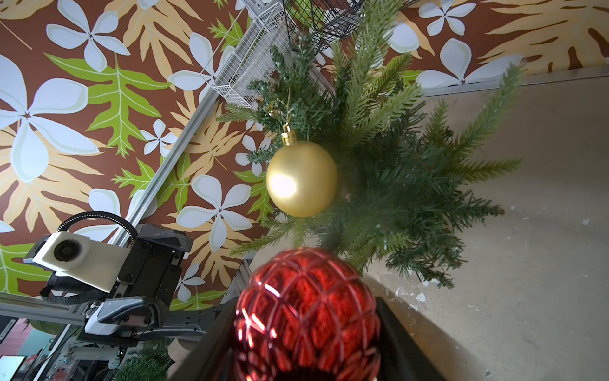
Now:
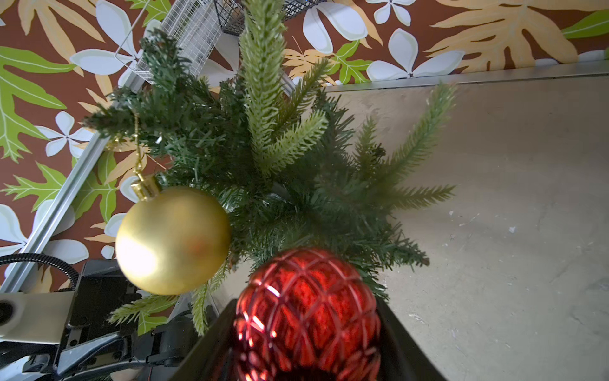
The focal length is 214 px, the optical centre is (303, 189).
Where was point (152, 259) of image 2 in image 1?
[293, 186]
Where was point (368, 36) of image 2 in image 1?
[420, 48]
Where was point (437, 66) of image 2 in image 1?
[492, 71]
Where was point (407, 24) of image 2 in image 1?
[461, 33]
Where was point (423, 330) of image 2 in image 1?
[485, 320]
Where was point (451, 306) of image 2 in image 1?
[516, 297]
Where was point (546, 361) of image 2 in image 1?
out of view
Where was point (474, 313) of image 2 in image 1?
[544, 304]
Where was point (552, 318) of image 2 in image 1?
out of view
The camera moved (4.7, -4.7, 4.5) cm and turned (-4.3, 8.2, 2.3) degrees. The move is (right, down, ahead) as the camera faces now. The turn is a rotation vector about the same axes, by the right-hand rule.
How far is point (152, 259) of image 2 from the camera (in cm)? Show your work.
Match in image 1: (293, 186)
Lens distortion: small
With the camera's turn undone = (293, 186) rotated by (4.3, -8.2, -2.3) degrees = (261, 171)
Shift in x = 261 - 152 = 109 px
Pixels from centre = 261 - 303 = -42 px
Depth = (focal length * move right - pixels from centre * move ahead) / shift = (214 * 4.7 - (-42) * 4.5) / 109 = (1005.8 - (-189)) / 109 = 1194.8 / 109 = 11.0 cm
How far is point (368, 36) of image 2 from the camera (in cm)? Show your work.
Match in image 1: (420, 48)
Lens distortion: small, but non-square pixels can throw off triangulation
Estimated depth ~ 47.5 cm
